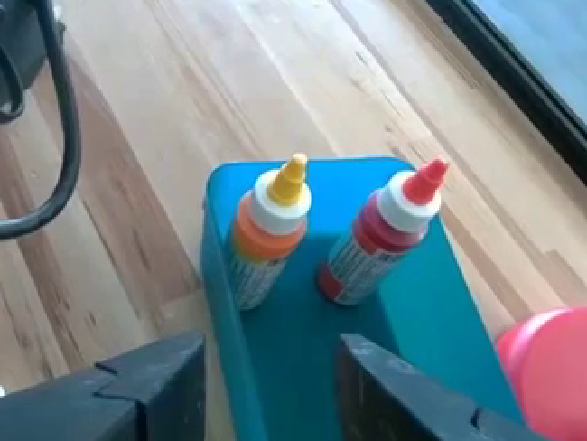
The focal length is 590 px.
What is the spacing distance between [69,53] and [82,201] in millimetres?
124

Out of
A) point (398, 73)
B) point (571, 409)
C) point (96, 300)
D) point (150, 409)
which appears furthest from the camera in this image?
point (398, 73)

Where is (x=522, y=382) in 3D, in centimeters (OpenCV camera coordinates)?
(12.7, 9.1, 34.2)

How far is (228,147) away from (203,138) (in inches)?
0.72

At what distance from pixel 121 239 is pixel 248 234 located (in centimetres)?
10.5

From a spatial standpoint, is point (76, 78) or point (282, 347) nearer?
point (282, 347)

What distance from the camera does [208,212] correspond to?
298 millimetres

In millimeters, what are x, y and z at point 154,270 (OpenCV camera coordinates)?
(-82, 29, 337)

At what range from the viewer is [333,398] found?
0.332 meters

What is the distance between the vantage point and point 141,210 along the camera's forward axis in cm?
35.5

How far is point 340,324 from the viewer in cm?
36.0

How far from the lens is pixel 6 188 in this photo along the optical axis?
1.093 ft

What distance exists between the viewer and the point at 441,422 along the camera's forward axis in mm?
72

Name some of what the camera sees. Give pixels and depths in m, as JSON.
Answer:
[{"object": "teal tub", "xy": [298, 403], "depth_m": 0.325}]

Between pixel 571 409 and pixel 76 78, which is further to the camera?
pixel 76 78

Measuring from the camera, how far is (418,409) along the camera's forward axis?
0.075m

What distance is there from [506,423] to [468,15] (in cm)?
52.2

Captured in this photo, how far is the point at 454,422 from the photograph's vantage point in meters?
0.072
